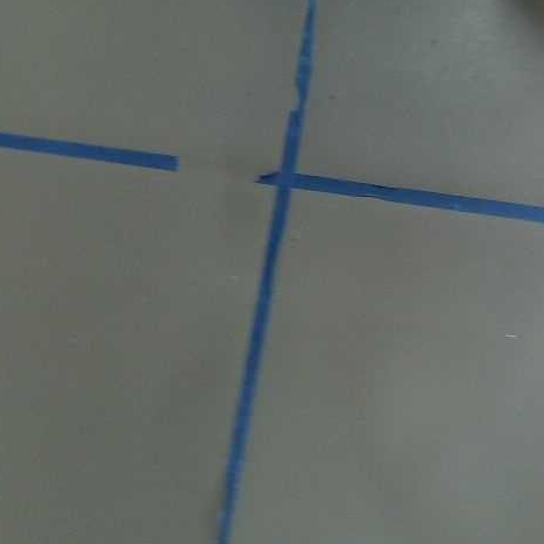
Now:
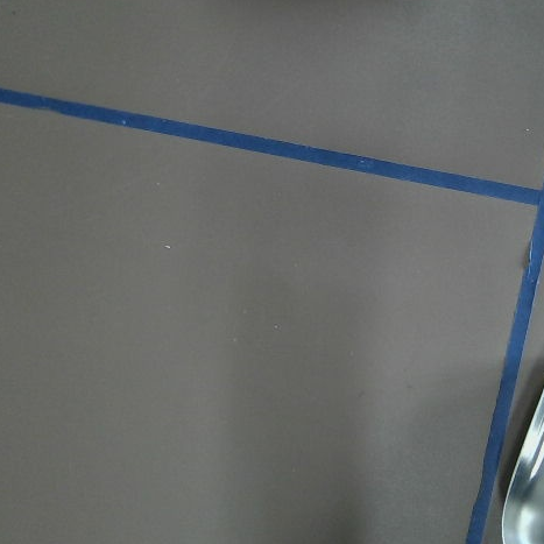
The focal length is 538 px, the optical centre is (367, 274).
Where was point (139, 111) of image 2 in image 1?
[473, 193]
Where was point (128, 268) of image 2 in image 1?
[471, 361]
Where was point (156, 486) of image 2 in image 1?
out of view
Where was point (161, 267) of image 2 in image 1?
[507, 358]
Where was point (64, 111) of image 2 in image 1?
[390, 197]
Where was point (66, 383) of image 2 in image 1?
[407, 492]
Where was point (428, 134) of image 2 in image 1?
out of view
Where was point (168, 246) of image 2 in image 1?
[513, 335]
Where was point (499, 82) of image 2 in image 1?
out of view
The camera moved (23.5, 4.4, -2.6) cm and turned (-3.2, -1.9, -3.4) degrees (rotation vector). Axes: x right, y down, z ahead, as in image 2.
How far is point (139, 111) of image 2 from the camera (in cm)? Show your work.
In image 1: (473, 193)
Lens distortion: small
With the camera's turn undone = (473, 193) rotated by (3.2, 1.9, 3.4) degrees = (498, 168)
Disparity in x = 498 - 139 = 359 px
Pixels from centre = 498 - 367 = 131 px
Depth = (focal length × move right - pixels from centre × move ahead) / disparity = (538 × 23.5 - 131 × (-2.6)) / 359 = (12643 - (-340.6)) / 359 = 12983.6 / 359 = 36.2 cm
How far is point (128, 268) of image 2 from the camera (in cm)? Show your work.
In image 1: (471, 361)
Lens distortion: small
With the camera's turn undone = (471, 361) rotated by (3.2, 1.9, 3.4) degrees = (484, 337)
Disparity in x = 484 - 128 = 356 px
Pixels from centre = 484 - 367 = 117 px
Depth = (focal length × move right - pixels from centre × move ahead) / disparity = (538 × 23.5 - 117 × (-2.6)) / 356 = (12643 - (-304.2)) / 356 = 12947.2 / 356 = 36.4 cm
